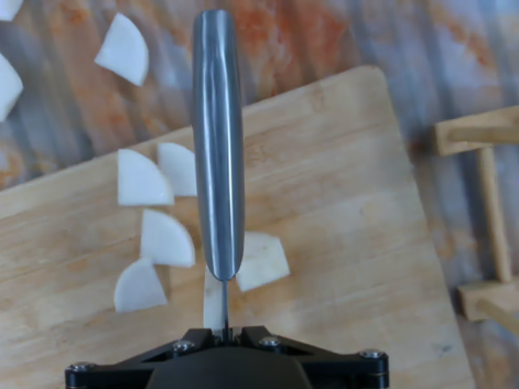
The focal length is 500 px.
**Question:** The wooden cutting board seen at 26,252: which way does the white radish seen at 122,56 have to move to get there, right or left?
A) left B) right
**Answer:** A

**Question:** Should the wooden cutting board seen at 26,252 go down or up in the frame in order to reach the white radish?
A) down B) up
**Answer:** B

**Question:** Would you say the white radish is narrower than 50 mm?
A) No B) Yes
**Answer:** B

